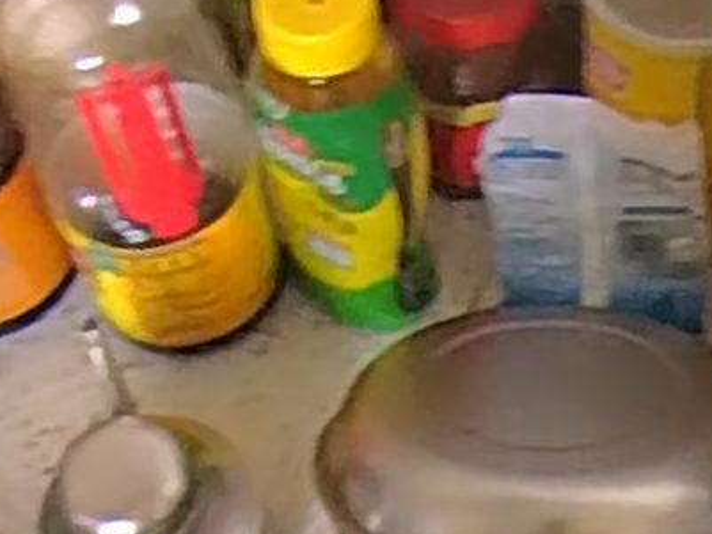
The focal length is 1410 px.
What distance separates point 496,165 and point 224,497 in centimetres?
22.4

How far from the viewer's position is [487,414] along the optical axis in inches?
31.07

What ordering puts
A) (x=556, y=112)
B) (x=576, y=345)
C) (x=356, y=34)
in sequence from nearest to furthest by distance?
1. (x=356, y=34)
2. (x=556, y=112)
3. (x=576, y=345)

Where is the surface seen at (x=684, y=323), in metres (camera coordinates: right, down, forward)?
(0.177, 0.031, 0.751)

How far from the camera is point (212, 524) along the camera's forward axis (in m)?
0.651

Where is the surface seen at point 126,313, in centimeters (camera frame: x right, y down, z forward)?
(-12.1, 2.5, 75.1)

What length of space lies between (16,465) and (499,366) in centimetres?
27.6

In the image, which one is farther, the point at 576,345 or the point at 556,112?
the point at 576,345

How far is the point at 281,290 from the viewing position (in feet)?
2.669

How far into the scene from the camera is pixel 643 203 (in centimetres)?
72.2

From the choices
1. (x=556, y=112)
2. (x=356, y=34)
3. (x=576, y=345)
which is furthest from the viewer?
(x=576, y=345)

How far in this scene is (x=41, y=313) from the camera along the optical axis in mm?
837

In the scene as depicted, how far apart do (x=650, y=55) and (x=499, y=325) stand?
6.75 inches

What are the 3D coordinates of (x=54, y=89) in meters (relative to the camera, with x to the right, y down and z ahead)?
(-0.144, -0.085, 0.678)

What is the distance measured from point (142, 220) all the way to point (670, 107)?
263 mm

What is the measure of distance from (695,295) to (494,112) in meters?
0.145

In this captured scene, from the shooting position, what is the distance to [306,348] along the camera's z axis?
0.802 metres

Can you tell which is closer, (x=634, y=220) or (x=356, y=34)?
(x=356, y=34)

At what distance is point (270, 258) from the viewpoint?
77.3 cm

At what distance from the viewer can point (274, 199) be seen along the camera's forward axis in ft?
2.492

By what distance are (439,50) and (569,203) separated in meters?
0.106

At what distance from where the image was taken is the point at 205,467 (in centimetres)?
67.5

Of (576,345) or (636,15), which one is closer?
(636,15)
